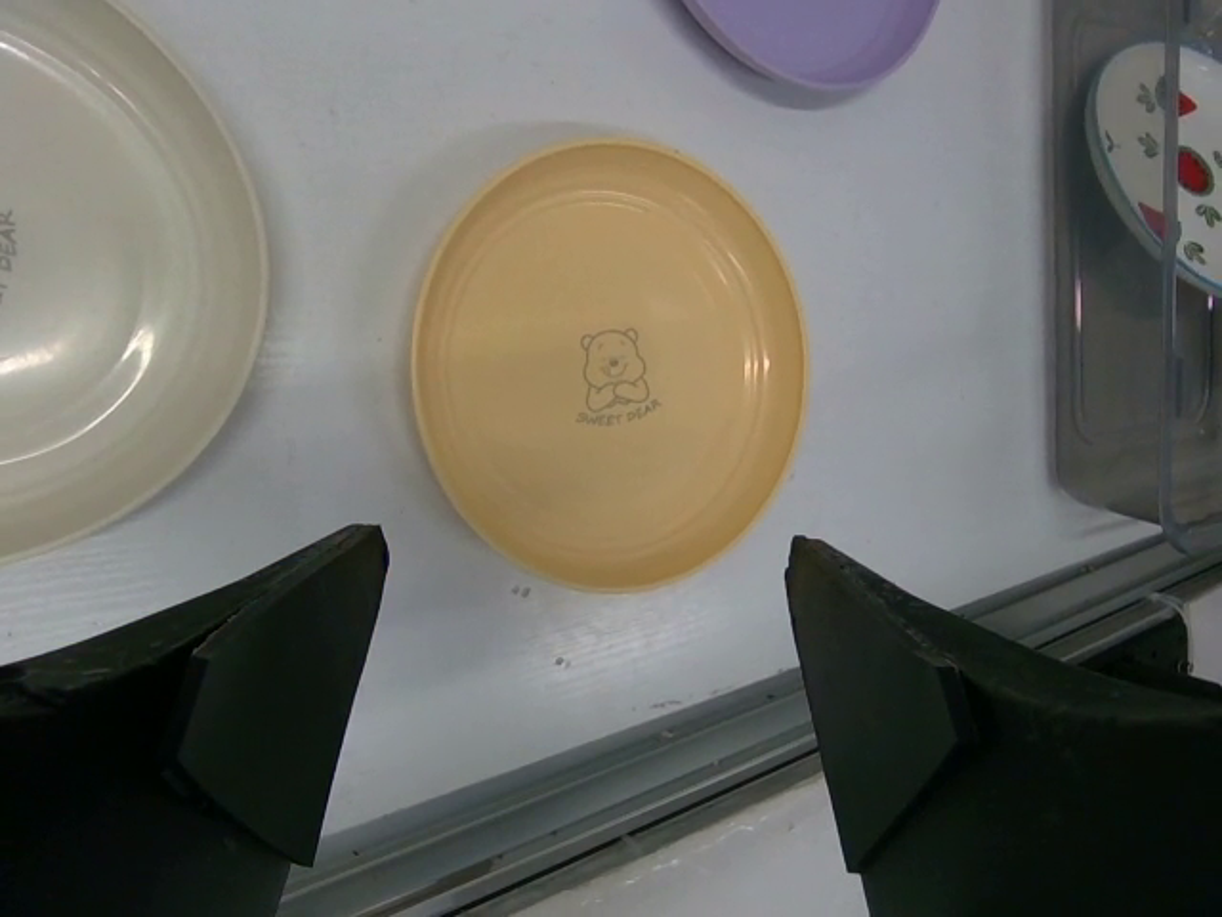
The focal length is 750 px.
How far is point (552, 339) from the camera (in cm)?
33.6
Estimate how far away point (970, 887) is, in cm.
7.6
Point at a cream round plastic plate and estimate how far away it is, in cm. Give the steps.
Location: (608, 344)
Endpoints: (610, 140), (610, 589)
Size in the image = 589 - 140 = 449 px
Physical size: about 19.8 cm
Distance from the camera = focal length * physical size / size in the image = 750 * 19.8 / 449 = 33.1 cm
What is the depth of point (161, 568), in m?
0.274
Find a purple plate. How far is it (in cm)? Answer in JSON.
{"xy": [829, 46], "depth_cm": 39.5}
